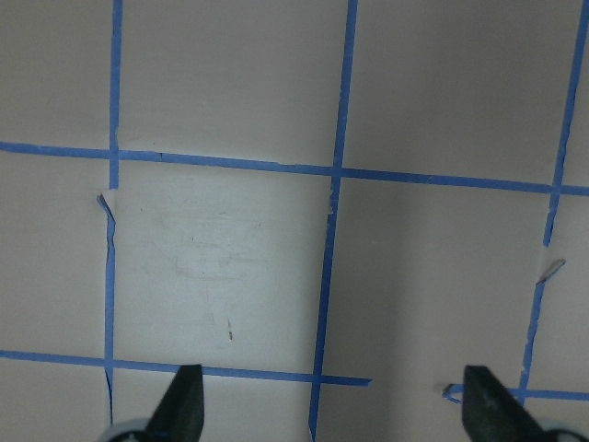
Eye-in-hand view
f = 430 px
Report the depth value at the spot at (40, 422). (in centimeters) Number only. -> 50.6
Report the depth value at the spot at (305, 308). (in centimeters) Number only. -> 48.7
Report the depth value at the spot at (569, 15). (in centimeters) Number only. -> 44.3
Report the depth value at the spot at (356, 51). (in centimeters) Number only. -> 44.8
Report the depth value at the spot at (209, 301). (in centimeters) Number only. -> 48.6
Report the depth value at the spot at (343, 111). (in centimeters) Number only. -> 45.6
Let me know the depth of the spot at (236, 398). (in centimeters) Number only. -> 50.3
